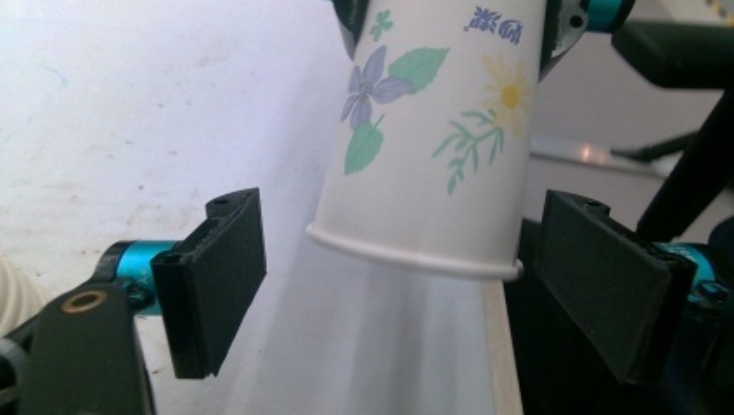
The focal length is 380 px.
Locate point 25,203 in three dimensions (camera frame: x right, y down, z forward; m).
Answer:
(-0.194, -0.002, 0.211)

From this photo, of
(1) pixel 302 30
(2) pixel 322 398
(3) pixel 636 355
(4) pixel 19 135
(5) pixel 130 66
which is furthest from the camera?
(1) pixel 302 30

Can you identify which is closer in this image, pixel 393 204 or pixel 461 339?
pixel 393 204

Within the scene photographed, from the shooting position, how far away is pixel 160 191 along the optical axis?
0.22 m

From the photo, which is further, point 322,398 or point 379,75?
point 322,398

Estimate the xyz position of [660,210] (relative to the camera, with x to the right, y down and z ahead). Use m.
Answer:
(0.341, 0.003, 0.434)

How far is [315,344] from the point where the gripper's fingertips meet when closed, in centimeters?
8.5

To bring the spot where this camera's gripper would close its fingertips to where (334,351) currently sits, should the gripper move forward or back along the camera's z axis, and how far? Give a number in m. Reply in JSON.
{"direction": "forward", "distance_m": 0.054}

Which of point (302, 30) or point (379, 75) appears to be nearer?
point (379, 75)

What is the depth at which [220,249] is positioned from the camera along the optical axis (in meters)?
0.08

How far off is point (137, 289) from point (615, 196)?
1204 mm

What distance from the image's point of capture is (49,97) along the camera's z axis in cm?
27.2

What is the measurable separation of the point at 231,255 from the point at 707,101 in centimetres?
179.4

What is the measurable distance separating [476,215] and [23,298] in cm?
13.7

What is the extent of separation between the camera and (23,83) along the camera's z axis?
0.28 meters

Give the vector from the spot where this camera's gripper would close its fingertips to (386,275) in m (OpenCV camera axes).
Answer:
(0.001, 0.028, 0.081)

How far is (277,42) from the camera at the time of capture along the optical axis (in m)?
0.34

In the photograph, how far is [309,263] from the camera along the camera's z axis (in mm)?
196

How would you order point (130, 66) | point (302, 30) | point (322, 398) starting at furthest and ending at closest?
1. point (302, 30)
2. point (130, 66)
3. point (322, 398)

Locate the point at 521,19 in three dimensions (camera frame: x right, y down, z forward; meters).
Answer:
(0.040, -0.048, 0.096)

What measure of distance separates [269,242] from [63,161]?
148 mm

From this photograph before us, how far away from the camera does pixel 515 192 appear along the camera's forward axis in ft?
0.31

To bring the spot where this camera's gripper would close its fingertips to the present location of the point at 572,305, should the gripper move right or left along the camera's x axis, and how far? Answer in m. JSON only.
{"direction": "right", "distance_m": 0.034}

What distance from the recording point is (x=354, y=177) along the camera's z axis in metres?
0.10

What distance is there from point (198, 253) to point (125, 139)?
0.23 m

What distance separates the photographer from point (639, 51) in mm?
292

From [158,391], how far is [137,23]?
0.34 m
